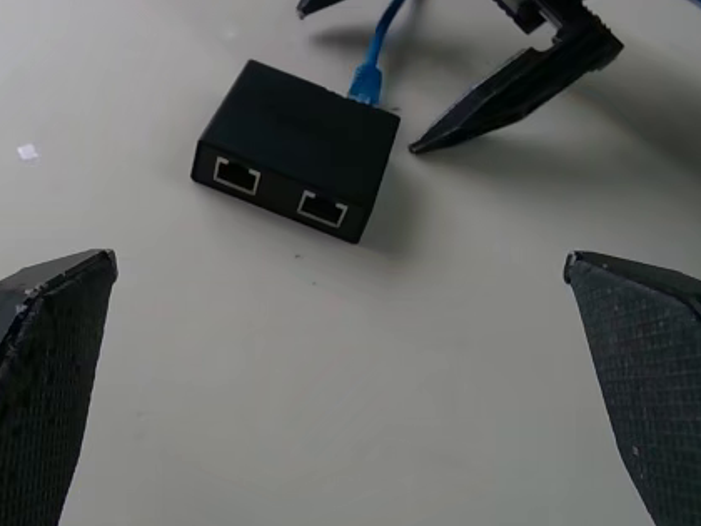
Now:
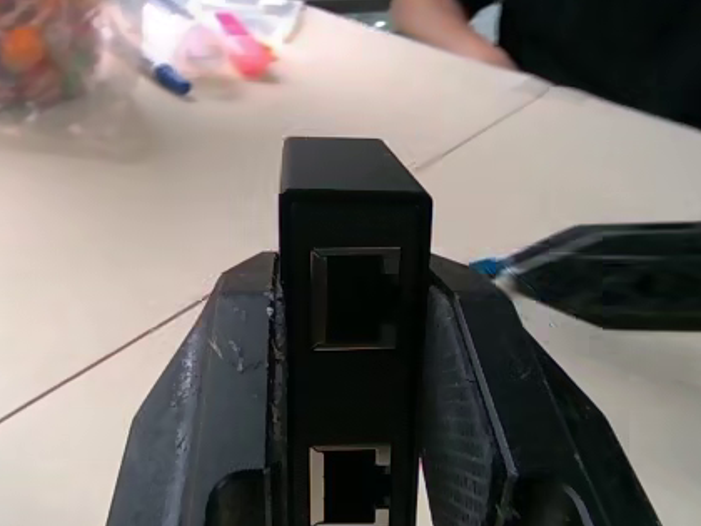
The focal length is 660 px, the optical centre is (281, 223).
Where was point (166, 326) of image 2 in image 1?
out of view
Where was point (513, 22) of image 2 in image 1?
out of view
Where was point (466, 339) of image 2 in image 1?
on the gripper
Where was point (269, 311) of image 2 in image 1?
on the gripper
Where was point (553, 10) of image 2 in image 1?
out of view
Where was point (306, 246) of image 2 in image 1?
moved
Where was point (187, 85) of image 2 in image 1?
out of view
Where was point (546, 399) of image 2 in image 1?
on the gripper
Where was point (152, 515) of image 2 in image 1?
on the gripper
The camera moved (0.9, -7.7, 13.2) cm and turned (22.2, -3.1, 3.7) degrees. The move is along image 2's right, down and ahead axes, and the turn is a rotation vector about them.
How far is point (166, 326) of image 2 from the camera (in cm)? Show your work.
Match in image 1: out of view, so can't triangulate
Estimated depth ≈ 24.2 cm
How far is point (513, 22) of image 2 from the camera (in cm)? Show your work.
Match in image 1: out of view, so can't triangulate
Estimated depth ≈ 84.0 cm
